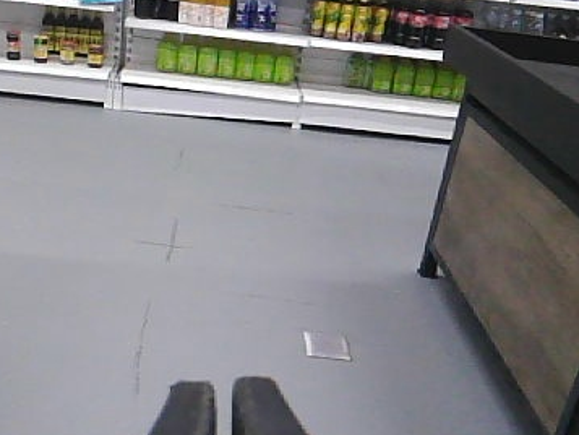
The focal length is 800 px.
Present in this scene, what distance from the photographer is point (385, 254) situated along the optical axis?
8.912 feet

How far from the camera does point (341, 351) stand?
2074 millimetres

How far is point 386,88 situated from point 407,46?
0.829ft

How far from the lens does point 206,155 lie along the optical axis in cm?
346.9

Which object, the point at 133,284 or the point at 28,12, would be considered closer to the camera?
the point at 133,284

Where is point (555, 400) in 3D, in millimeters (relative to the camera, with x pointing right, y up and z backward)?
(519, -360, -1637)

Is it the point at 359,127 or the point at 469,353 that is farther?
the point at 359,127

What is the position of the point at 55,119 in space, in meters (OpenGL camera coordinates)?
(-1.081, 0.456, -3.659)

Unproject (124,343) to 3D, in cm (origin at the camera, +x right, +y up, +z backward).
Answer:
(-41.0, -31.3, -196.0)

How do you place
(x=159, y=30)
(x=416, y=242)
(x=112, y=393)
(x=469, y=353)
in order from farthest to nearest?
(x=159, y=30) > (x=416, y=242) > (x=469, y=353) > (x=112, y=393)

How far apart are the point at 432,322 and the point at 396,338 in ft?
0.546

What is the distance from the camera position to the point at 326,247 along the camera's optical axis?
270.7 cm

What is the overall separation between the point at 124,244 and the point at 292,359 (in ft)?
2.519

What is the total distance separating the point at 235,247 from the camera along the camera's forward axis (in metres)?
2.604

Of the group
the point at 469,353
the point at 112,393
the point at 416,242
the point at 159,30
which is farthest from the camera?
the point at 159,30

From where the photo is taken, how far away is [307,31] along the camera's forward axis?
4.169 metres

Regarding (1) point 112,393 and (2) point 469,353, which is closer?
(1) point 112,393

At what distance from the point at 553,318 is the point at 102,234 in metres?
1.437

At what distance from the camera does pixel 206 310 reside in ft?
7.128

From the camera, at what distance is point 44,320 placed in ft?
6.557

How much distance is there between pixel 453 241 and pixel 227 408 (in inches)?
35.09

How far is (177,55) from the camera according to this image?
4057 millimetres

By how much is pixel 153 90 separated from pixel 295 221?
1.425m
